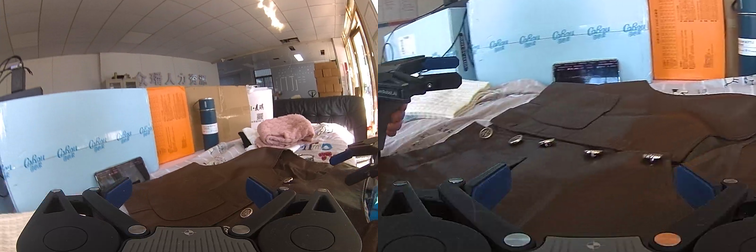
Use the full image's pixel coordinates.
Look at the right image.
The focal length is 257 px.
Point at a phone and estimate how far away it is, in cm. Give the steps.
Position in the image: (586, 71)
Endpoints: (552, 75), (619, 70)
Size in the image = sqrt((619 - 552)^2 + (75 - 70)^2) = 67 px
Real size ≈ 16.1 cm
Distance = focal length * real size / size in the image = 257 * 16.1 / 67 = 61.8 cm
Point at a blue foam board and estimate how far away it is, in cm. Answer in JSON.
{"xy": [559, 30], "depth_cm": 59.4}
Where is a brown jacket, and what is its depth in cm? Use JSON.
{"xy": [634, 130], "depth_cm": 31.1}
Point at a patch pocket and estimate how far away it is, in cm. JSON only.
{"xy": [578, 112], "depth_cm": 39.4}
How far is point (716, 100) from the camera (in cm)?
33.4
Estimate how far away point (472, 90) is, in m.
0.56
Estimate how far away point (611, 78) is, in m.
0.59
